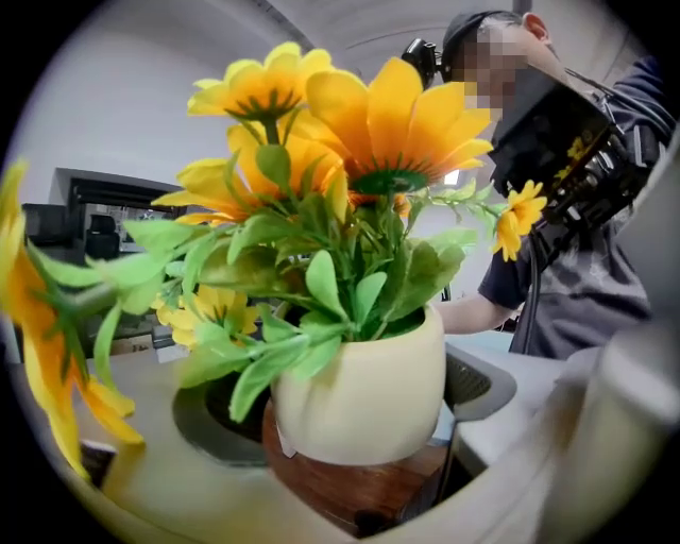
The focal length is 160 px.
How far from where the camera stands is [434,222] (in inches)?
109.58

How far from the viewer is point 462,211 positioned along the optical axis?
2.72 m

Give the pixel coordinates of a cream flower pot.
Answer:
(362,389)

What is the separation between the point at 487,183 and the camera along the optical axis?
8.005ft

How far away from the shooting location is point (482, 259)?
2576 mm
